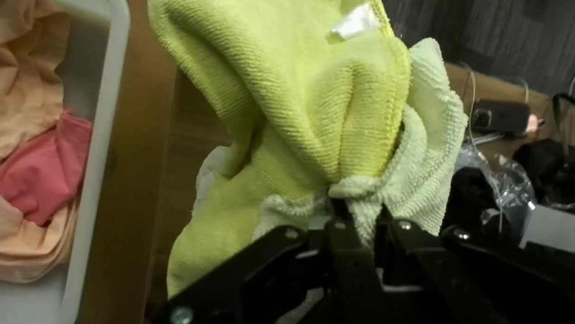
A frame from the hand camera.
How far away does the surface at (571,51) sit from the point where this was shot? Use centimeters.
176.0 cm

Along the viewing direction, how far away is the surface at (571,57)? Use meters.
1.769 m

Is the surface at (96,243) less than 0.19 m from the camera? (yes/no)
no

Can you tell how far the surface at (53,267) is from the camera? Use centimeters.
37.7 cm

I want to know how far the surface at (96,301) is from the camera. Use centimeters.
44.7 cm

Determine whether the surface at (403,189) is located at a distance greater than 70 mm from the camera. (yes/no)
yes

